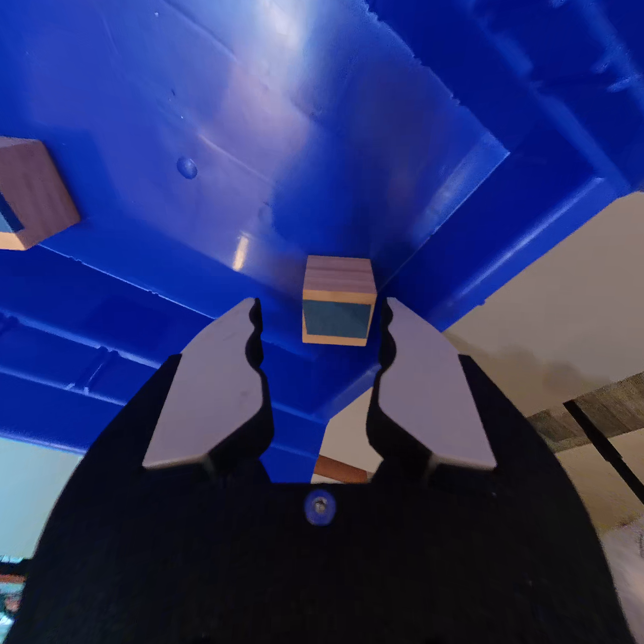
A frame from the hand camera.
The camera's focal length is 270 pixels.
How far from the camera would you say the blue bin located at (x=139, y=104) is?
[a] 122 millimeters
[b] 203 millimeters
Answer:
a
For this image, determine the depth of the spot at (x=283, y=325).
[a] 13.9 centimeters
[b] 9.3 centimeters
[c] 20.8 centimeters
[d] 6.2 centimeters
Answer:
c
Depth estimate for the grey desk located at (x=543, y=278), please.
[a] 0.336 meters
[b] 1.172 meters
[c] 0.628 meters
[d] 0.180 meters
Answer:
d
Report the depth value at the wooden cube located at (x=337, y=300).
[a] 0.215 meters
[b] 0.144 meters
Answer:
b
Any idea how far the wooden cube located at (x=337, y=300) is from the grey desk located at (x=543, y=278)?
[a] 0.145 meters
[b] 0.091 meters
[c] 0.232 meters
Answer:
a
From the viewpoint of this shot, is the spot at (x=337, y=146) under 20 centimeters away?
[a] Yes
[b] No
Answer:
a
